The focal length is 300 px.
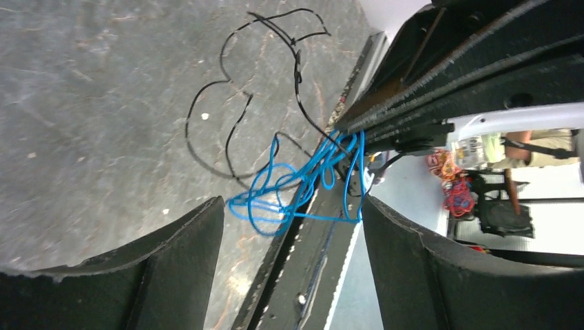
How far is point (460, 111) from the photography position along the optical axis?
5.29 inches

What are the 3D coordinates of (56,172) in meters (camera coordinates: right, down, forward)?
(-0.160, 0.005, 0.196)

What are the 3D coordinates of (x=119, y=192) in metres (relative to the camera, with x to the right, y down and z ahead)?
(-0.135, 0.021, 0.224)

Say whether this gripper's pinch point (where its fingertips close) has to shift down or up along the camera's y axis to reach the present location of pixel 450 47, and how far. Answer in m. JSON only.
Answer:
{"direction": "up", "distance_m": 0.077}

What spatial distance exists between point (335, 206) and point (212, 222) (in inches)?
13.19

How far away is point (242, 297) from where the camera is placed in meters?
0.30

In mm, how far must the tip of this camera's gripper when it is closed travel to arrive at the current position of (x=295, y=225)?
235

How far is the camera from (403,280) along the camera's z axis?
9.3cm

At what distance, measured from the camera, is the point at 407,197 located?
68.1 cm

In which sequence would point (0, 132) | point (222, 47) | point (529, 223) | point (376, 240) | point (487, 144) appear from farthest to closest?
1. point (529, 223)
2. point (487, 144)
3. point (222, 47)
4. point (0, 132)
5. point (376, 240)

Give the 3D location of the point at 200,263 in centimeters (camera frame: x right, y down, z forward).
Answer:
(-3.6, 3.7, 11.0)

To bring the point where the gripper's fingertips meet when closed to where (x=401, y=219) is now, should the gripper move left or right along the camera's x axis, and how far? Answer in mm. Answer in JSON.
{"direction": "right", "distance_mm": 41}

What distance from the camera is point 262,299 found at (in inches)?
12.73

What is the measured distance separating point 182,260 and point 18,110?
17.8 cm

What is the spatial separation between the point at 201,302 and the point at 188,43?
0.823 feet

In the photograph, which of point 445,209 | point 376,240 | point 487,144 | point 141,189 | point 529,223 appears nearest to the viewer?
point 376,240

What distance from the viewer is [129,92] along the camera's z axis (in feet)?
0.78

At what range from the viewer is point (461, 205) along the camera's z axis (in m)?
0.89

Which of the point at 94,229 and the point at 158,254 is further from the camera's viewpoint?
the point at 94,229

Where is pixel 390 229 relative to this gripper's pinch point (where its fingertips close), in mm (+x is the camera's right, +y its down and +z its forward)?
(36, 3, -44)

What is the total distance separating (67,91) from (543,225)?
4.50 metres

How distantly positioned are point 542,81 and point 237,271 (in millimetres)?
280

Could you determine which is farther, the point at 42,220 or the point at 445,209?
the point at 445,209

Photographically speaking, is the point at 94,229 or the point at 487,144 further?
the point at 487,144

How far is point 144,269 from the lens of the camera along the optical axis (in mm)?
71

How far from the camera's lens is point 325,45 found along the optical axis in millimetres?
480
